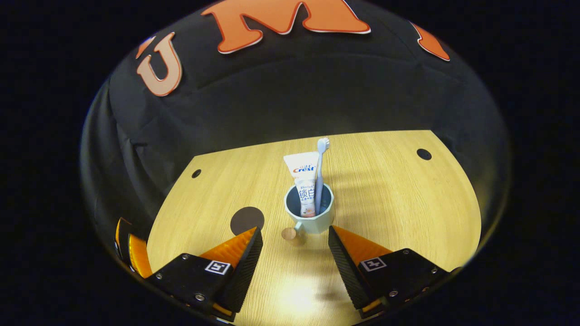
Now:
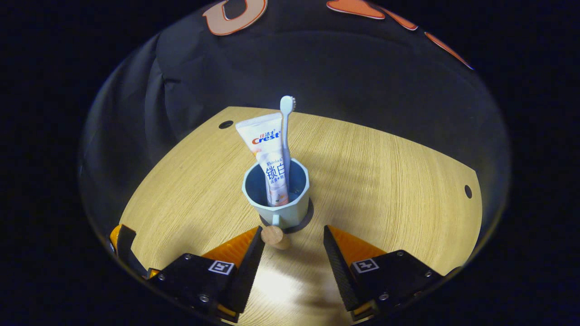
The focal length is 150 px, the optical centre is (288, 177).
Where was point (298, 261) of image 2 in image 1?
hidden
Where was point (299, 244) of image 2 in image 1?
hidden
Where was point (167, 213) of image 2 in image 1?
hidden
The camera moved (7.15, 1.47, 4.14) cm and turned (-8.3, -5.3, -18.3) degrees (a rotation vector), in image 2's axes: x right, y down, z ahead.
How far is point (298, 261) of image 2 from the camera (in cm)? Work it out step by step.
In image 1: hidden, so can't triangulate
Depth ≈ 19.8 cm
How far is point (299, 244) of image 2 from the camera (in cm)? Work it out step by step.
In image 1: hidden, so can't triangulate
Depth ≈ 21.7 cm
